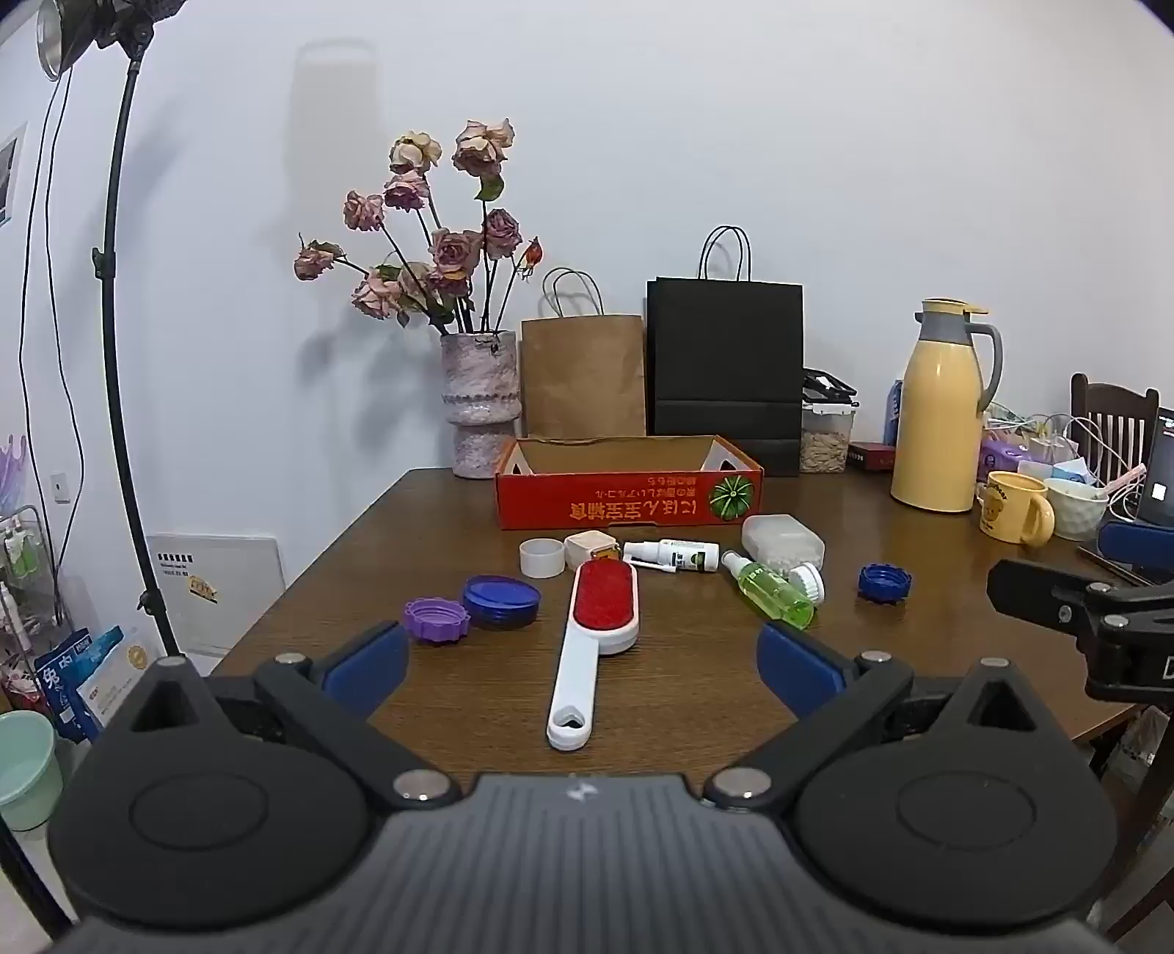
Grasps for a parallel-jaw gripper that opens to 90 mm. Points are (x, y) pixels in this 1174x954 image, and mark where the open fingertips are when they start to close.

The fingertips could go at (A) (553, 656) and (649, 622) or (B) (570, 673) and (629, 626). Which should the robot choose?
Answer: A

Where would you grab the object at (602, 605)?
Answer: [[553, 647], [650, 649]]

